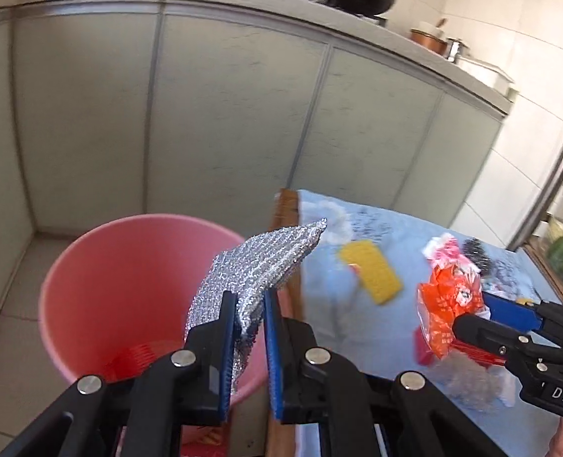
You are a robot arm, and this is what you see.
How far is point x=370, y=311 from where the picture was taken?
31.3cm
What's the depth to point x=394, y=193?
98.7cm
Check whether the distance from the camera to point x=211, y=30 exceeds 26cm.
yes
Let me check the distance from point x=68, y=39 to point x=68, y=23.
4.1cm
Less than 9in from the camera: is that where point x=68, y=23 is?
no
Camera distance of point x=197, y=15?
52.6cm
